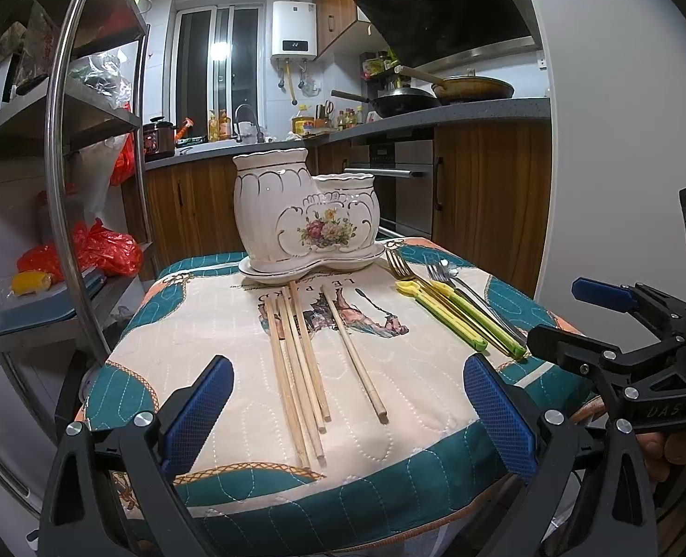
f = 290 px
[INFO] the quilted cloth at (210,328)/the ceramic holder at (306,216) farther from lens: The ceramic holder.
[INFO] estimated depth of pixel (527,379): 0.160 meters.
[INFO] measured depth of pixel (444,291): 0.279 meters.
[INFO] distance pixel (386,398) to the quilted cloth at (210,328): 0.171 meters.
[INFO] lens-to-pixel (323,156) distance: 1.527 meters.
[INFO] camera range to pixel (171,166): 1.312 meters.
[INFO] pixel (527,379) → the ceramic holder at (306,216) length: 0.255 meters.
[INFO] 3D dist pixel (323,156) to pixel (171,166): 0.884 meters.
